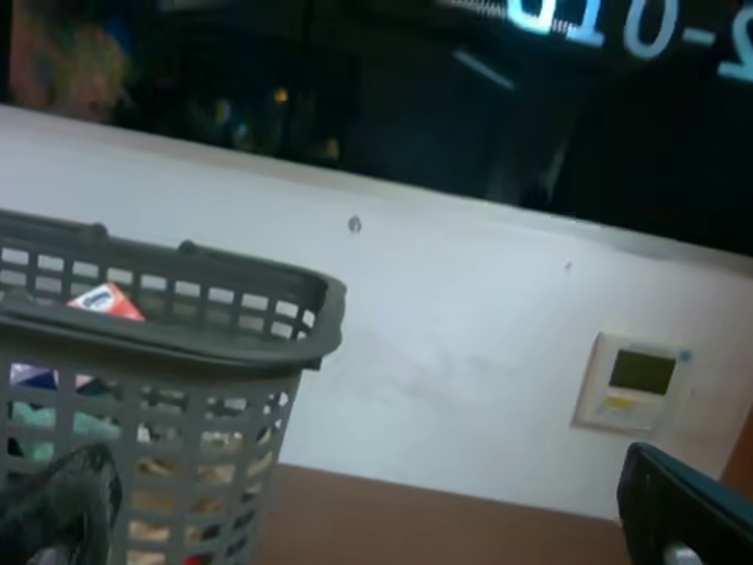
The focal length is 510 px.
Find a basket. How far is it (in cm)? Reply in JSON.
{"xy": [157, 291], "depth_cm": 54.0}
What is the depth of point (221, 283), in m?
0.541
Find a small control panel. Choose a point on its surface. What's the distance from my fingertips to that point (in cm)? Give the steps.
Where the fingertips would meet: at (369, 467), depth ≈ 9.5 cm
Small control panel: at (634, 382), depth ≈ 65.9 cm
Ahead = object depth - fingertip depth = 65.9 - 9.5 = 56.4 cm
Right of the fingertips ≈ 34.4 cm
Down from the fingertips ≈ 9.7 cm
Distance = √(ahead² + right² + down²) = √(56.4² + 34.4² + 9.7²) = 66.8 cm
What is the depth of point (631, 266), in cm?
63.9
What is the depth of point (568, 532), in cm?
65.4
